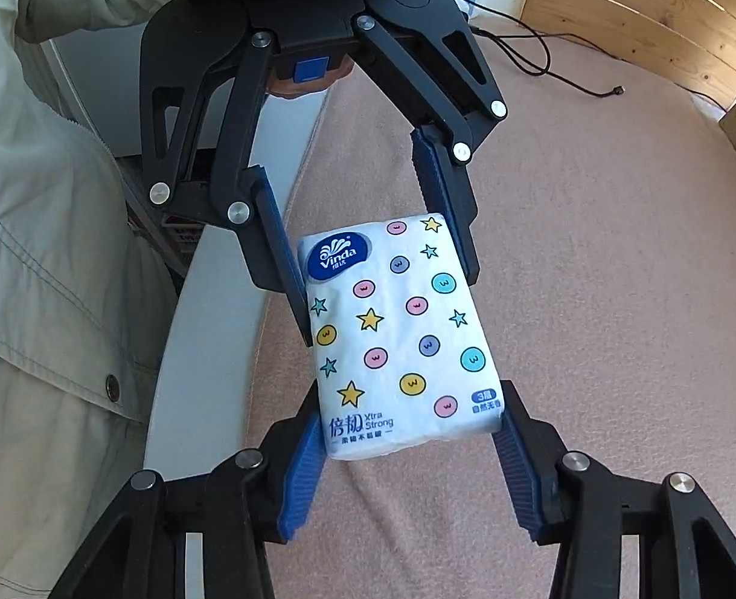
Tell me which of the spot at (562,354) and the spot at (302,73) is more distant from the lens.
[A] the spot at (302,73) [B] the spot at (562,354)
[B] the spot at (562,354)
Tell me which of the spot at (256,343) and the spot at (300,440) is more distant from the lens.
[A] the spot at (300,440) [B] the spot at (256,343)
[B] the spot at (256,343)
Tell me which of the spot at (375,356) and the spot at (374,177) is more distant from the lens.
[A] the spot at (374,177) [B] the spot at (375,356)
[A] the spot at (374,177)
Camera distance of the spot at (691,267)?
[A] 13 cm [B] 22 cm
[B] 22 cm
